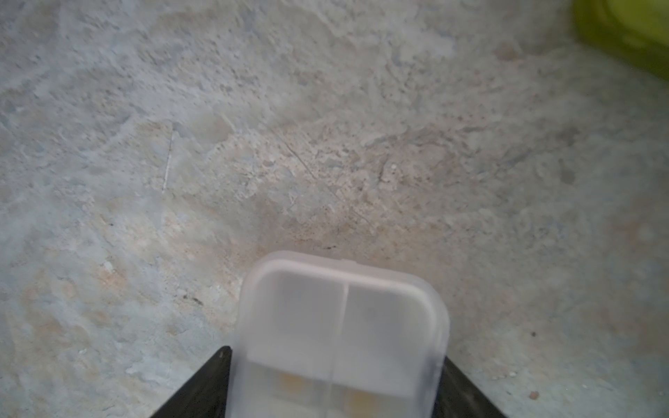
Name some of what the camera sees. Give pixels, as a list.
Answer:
- clear pillbox (340, 325)

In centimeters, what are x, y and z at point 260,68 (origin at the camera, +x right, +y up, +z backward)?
(-2.4, 5.4, -8.9)

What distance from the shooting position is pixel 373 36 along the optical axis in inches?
3.33

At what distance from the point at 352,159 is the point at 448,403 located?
0.271ft

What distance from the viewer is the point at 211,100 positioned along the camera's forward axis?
9.2cm

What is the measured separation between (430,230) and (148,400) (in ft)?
0.487

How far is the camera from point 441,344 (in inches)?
3.55

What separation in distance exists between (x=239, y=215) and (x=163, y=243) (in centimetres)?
3.6

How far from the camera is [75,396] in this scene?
4.54 inches

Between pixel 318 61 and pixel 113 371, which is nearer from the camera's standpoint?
pixel 318 61

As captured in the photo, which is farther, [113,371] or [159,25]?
[113,371]

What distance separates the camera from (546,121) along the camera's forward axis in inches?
3.29

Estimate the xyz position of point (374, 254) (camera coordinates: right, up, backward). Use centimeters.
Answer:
(2.0, -1.3, -9.4)

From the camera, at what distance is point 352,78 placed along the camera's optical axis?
87 mm

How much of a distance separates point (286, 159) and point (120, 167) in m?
0.071

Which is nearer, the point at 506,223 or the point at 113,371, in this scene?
the point at 506,223

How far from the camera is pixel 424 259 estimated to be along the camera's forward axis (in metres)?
0.093

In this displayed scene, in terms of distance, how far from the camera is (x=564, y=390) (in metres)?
0.095
